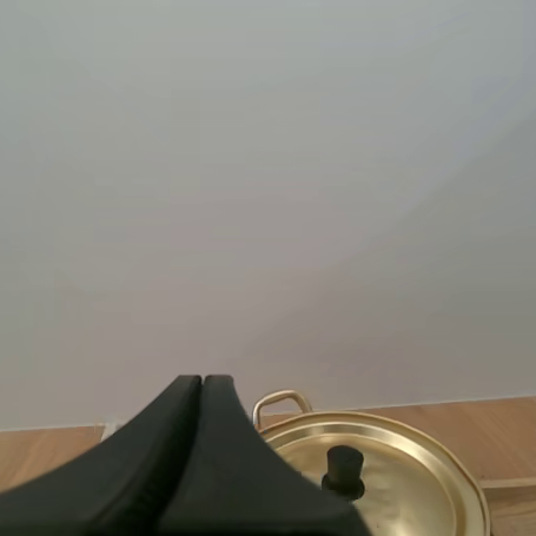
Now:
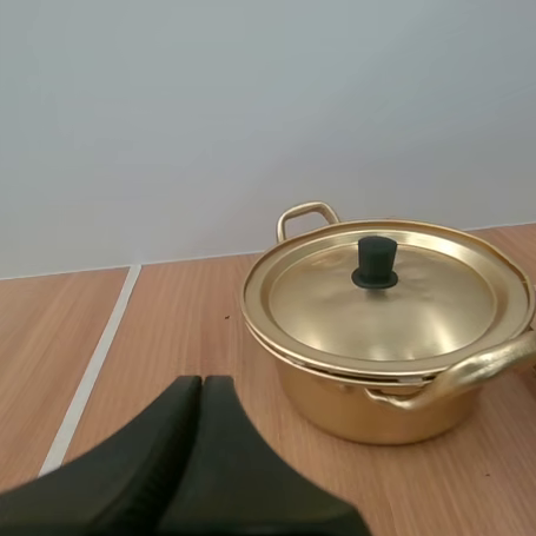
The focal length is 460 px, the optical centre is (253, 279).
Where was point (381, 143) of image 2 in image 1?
[350, 324]
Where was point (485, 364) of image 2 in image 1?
out of view
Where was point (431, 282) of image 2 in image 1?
[396, 492]
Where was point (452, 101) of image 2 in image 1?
[413, 293]
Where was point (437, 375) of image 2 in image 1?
out of view
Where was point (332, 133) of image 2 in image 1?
[306, 314]
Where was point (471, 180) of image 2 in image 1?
[432, 359]
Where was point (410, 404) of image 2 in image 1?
out of view
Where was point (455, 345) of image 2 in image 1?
out of view
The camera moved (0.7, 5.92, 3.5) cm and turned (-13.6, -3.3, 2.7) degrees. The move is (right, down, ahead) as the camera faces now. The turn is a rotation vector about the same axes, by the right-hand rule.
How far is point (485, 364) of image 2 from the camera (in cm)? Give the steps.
In image 1: out of view, so can't triangulate
Depth ~ 18.8 cm
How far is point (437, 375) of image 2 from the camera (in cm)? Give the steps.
In image 1: out of view, so can't triangulate
Depth ~ 20.7 cm
